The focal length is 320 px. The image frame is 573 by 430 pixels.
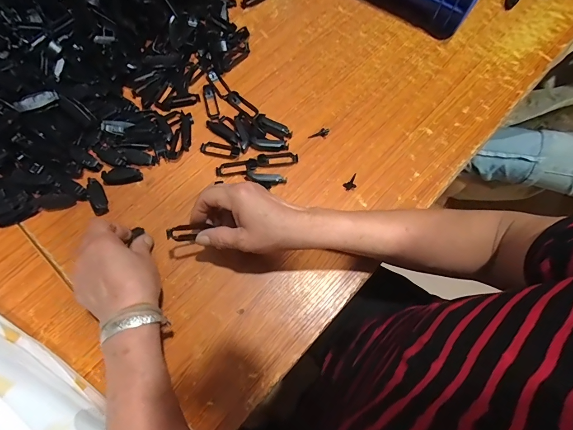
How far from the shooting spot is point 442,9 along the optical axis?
49.9 cm

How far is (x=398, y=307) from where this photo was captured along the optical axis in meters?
0.473

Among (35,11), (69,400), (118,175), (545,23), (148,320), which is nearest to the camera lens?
(148,320)

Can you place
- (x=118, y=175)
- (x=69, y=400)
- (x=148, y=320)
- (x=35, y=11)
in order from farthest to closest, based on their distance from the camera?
(x=35, y=11), (x=118, y=175), (x=69, y=400), (x=148, y=320)

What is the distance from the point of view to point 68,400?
330 millimetres

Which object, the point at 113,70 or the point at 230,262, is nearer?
the point at 230,262

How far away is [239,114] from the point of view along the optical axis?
474mm

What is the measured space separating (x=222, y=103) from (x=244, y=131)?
68 millimetres

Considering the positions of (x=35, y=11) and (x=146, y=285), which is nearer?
(x=146, y=285)

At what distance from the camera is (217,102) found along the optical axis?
48.9 centimetres

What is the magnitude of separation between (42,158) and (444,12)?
1.994 feet

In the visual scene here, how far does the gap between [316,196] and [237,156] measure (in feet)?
0.406

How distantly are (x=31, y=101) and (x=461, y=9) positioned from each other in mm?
601

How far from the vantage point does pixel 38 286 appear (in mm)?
387

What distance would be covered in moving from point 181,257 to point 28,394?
199mm

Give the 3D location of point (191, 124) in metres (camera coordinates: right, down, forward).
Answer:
(-0.138, -0.132, 0.472)

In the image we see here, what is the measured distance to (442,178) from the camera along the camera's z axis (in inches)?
17.96

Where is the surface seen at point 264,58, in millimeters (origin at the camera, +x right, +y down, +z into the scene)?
(-36, -250, 521)

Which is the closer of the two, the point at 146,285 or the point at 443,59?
the point at 146,285

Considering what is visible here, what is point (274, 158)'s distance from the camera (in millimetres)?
455

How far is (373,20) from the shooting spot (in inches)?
21.76

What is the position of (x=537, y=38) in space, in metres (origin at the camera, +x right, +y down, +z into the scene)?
(0.416, -0.292, 0.547)

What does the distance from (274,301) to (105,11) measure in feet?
1.586
